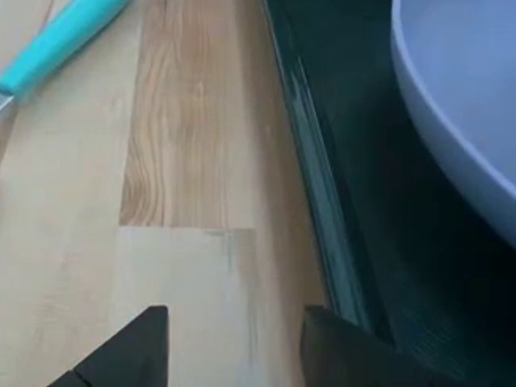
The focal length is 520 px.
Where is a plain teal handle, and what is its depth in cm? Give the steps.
Location: (100, 0)
Edges: (57, 14), (86, 41)
Size in the image = √((86 − 57)² + (41 − 14)²) = 40 px
Real size ≈ 1.6 cm
Distance from the camera = focal length × real size / size in the image = 520 × 1.6 / 40 = 20.8 cm
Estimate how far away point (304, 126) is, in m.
0.187
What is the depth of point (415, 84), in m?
0.148
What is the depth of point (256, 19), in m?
0.247
